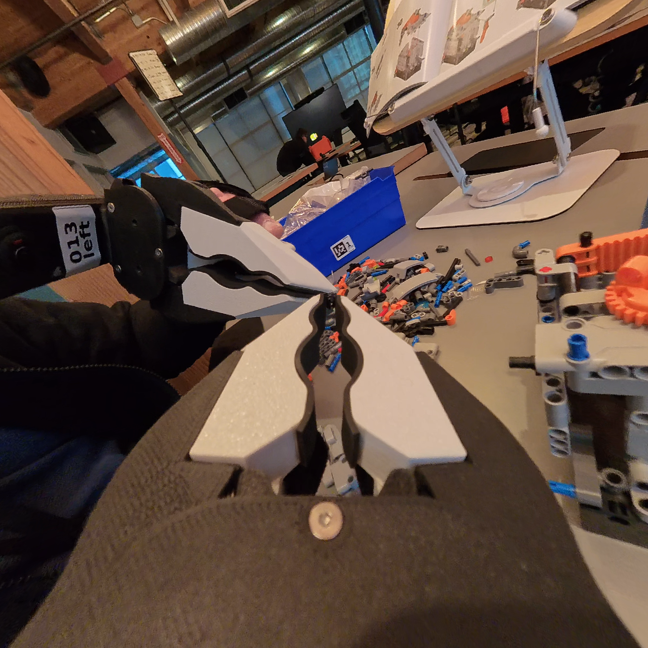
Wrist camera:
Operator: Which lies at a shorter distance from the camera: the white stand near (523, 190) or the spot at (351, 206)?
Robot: the white stand near (523, 190)
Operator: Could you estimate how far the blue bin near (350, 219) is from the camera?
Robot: approximately 495 mm
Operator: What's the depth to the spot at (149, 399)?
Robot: approximately 318 mm
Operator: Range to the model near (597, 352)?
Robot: approximately 93 mm
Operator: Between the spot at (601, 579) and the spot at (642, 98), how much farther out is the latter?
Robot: approximately 1656 mm
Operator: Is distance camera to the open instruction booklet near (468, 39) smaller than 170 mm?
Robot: no
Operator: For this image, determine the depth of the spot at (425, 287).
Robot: approximately 333 mm
